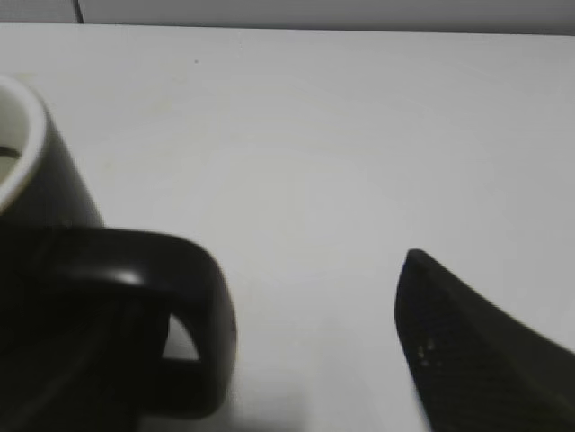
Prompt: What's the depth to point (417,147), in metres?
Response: 0.221 m.

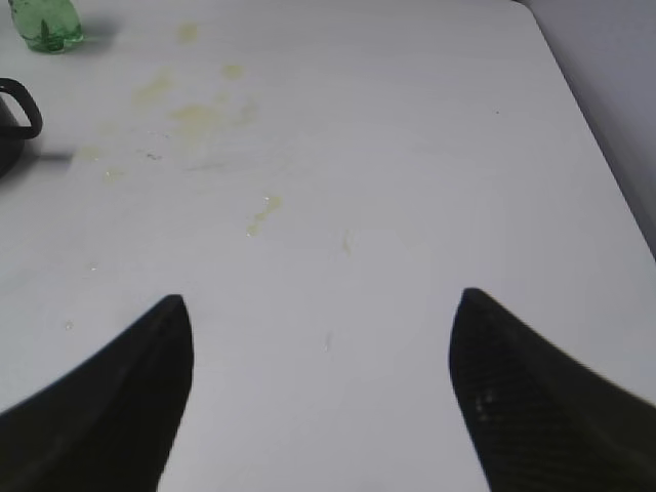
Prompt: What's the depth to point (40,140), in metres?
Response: 0.443 m.

